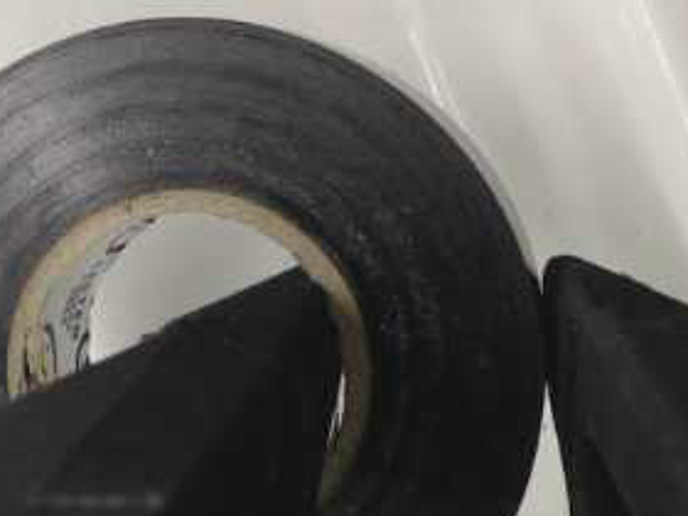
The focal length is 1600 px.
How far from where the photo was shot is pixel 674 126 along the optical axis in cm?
19.4

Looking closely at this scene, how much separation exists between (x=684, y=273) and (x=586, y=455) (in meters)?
0.064

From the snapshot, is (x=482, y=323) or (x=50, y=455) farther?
(x=482, y=323)

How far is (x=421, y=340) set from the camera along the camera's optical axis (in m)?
0.146

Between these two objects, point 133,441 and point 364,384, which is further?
point 364,384

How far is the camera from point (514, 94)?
20.8 cm

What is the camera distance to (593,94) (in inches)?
7.92

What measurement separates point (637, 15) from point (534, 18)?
0.015 m

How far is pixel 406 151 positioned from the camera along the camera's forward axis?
0.477 feet

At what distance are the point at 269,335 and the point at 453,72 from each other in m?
0.090

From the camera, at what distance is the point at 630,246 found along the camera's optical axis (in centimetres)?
20.1

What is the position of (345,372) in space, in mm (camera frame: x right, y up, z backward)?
(0, -10, -147)

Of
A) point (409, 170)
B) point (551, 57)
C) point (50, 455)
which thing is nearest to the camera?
point (50, 455)

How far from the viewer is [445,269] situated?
146 millimetres

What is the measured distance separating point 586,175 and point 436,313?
0.210 feet

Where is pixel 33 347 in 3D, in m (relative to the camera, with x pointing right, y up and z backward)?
(-0.028, -0.008, -0.147)

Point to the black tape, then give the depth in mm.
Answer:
(453, 347), 146 mm

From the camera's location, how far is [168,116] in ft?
0.478
